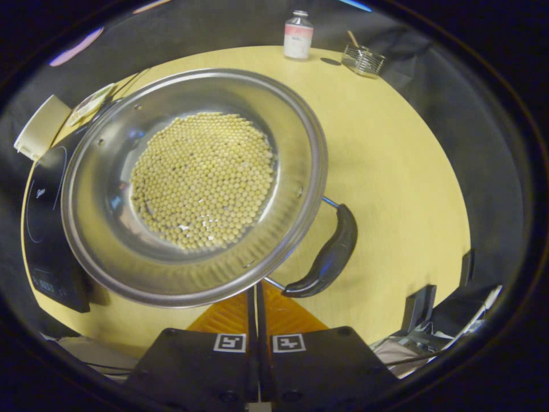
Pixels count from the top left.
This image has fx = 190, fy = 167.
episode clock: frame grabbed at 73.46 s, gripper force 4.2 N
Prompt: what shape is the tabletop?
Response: It looks rounded, though the fisheye lens may be exaggerating the curve.

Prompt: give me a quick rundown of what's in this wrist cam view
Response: A metal pan with a black handle holds a layer of small, round, pale yellow beans or similar, and the gripper is at the bottom of the view. It's over a light wood-look table with a black cooktop at the left. A bottle with a pink and white label and a small wire item sit at the far side.

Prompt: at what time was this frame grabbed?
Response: 73.46 s

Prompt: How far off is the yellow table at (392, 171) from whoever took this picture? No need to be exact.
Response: About 209 mm

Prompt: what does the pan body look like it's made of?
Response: Shiny metal, likely stainless steel

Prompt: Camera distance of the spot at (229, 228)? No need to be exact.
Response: About 172 mm

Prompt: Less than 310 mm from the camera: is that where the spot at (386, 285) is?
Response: Yes

